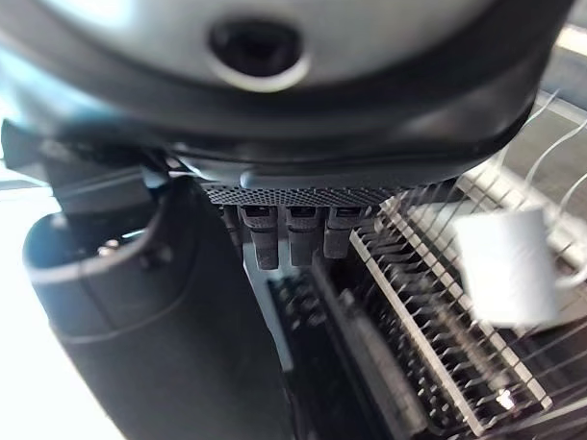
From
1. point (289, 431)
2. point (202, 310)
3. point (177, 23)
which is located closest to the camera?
point (177, 23)

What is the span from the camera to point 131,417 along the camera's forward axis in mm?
59

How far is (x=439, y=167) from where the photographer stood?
0.065 metres

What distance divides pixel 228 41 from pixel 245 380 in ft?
0.237

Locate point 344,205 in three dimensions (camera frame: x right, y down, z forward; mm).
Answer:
(18, -5, 100)

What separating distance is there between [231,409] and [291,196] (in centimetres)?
6.1

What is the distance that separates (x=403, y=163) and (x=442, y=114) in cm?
1.3

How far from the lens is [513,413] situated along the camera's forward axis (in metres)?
0.303

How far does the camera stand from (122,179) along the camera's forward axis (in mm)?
53

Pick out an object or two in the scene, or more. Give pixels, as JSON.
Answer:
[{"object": "cup", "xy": [511, 263]}]

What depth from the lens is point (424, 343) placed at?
1.196ft

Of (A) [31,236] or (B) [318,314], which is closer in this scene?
(A) [31,236]

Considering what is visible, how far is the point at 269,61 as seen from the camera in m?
0.046

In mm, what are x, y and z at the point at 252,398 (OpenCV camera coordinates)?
(-11, 46, 74)

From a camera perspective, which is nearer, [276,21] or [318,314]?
[276,21]

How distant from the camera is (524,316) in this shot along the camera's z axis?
0.805ft

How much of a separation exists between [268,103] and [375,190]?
0.045 m

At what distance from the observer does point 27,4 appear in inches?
1.51
